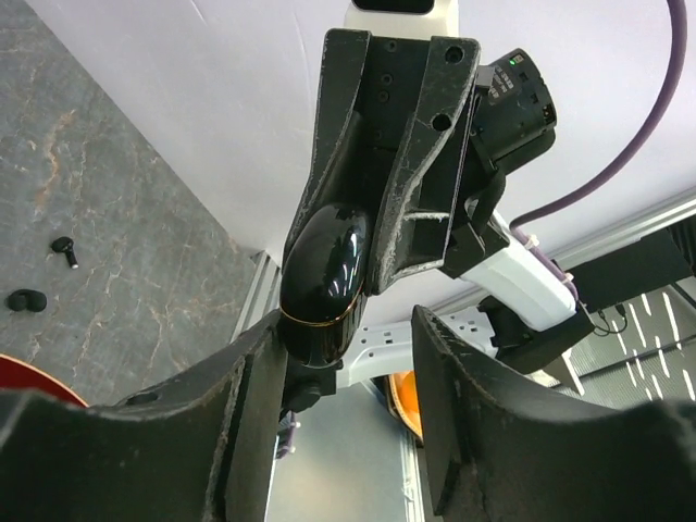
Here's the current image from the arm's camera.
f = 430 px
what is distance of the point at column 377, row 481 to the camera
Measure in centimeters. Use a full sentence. The z-distance from the camera to the point at column 377, row 481 is 77cm.
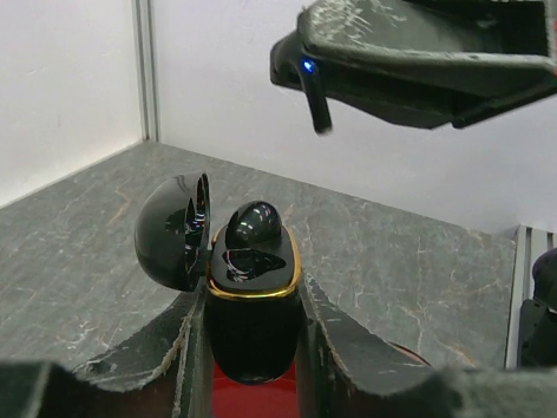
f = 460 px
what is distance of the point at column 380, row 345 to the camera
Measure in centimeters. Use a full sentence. The z-distance from the camera to the point at column 380, row 345 is 9cm.
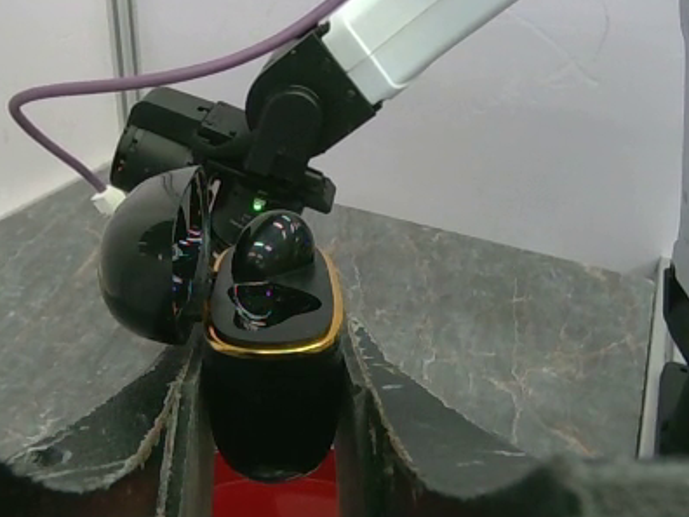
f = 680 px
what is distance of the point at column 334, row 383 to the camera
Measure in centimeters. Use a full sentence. The z-distance from the camera to the point at column 334, row 383 is 11cm.
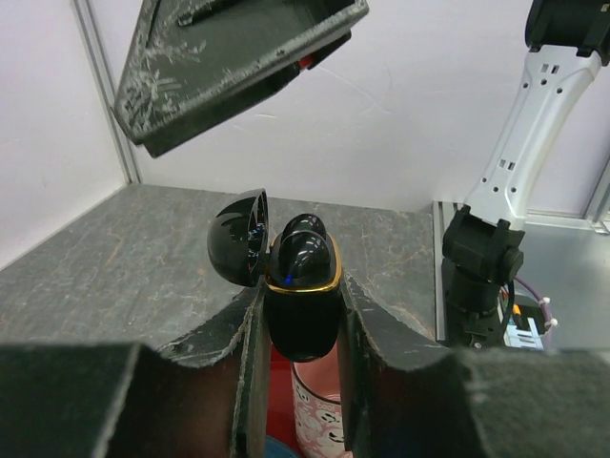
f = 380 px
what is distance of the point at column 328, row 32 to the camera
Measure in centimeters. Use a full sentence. The z-distance from the camera to the point at column 328, row 32 is 11cm.
